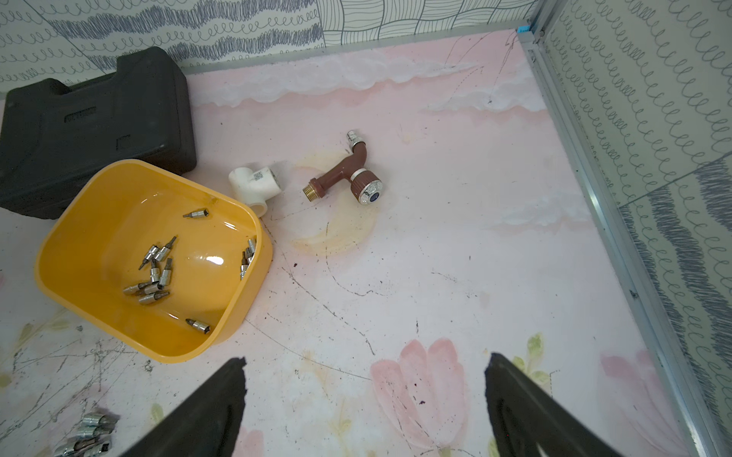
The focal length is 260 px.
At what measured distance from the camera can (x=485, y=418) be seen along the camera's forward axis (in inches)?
10.63

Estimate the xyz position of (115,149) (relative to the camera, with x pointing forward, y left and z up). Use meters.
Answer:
(0.328, 0.317, 0.088)

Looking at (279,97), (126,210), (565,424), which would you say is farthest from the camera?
(279,97)

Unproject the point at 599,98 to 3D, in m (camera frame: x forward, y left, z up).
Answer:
(0.391, -0.363, 0.178)

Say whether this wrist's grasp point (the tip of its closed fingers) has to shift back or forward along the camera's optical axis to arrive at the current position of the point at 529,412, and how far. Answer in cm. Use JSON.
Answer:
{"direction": "back", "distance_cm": 2.4}

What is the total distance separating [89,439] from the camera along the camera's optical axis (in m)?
0.28

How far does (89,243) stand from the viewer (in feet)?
1.07

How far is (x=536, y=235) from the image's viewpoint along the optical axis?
328 millimetres

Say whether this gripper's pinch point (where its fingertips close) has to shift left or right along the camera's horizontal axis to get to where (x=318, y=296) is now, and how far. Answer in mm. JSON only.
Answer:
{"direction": "left", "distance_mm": 55}

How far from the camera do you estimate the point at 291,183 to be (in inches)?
14.61

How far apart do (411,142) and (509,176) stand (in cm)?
14.3

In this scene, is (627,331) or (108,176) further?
(108,176)

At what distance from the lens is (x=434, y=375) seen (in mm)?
285

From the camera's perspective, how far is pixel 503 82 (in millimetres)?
407

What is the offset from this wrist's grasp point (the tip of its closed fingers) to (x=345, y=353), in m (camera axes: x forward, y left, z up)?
(0.202, 0.021, -0.090)

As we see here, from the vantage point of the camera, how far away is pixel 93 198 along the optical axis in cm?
31.8

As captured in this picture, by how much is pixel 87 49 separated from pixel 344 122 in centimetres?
45.4

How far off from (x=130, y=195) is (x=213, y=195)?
155 mm

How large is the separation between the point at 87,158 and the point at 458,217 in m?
0.48

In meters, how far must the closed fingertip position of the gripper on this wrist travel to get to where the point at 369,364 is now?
0.22

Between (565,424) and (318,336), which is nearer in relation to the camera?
(565,424)

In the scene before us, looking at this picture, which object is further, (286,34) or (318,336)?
(286,34)

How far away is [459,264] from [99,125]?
1.655 feet

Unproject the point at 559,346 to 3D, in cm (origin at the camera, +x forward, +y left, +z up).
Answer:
(28.7, -22.1, -12.9)

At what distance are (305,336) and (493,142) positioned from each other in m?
0.36

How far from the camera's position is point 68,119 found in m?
0.35

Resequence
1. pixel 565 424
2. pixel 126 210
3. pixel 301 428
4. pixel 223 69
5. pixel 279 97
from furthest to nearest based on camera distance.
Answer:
pixel 223 69 > pixel 279 97 > pixel 126 210 > pixel 301 428 > pixel 565 424
